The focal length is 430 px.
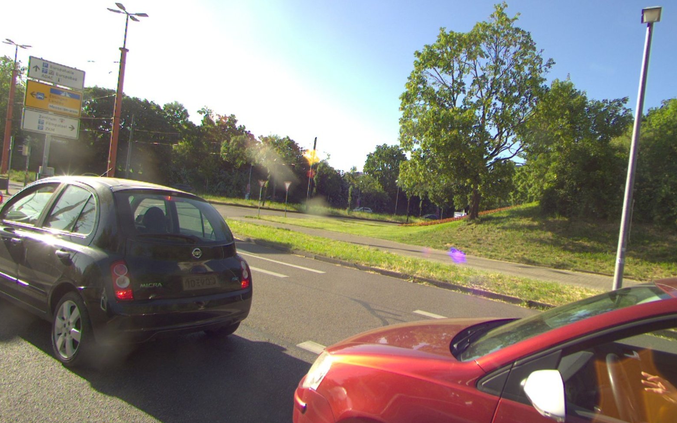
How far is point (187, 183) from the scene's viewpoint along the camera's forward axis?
7239cm

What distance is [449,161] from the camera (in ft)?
67.9

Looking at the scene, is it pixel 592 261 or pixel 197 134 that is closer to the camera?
pixel 592 261

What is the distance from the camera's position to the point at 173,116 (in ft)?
259

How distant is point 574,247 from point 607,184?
4.34 metres

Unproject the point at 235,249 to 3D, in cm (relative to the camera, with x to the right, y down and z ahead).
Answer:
(-107, 39, 454)

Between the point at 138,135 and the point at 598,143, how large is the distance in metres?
61.8

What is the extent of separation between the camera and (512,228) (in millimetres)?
20892

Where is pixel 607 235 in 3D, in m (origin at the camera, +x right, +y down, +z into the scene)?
(11.51, 0.98, 17.53)

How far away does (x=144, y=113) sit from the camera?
66338 mm

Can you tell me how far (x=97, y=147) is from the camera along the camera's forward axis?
6547 centimetres

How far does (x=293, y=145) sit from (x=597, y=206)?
62.5 m

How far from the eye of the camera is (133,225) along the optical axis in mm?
3685

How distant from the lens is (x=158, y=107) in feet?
244

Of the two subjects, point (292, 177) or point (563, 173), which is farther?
point (292, 177)

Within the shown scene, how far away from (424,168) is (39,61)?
722 inches

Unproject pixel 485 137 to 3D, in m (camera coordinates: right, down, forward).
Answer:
(6.70, -3.23, 19.07)

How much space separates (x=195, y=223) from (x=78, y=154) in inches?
2816

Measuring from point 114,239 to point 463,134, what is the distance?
18.6 meters

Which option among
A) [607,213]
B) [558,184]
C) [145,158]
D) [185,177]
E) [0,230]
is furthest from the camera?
[185,177]

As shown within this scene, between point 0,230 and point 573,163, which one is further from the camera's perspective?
point 573,163

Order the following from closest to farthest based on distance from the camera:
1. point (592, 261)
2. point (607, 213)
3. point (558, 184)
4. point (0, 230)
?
point (0, 230) < point (592, 261) < point (607, 213) < point (558, 184)

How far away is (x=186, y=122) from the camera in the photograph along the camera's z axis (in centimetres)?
7743
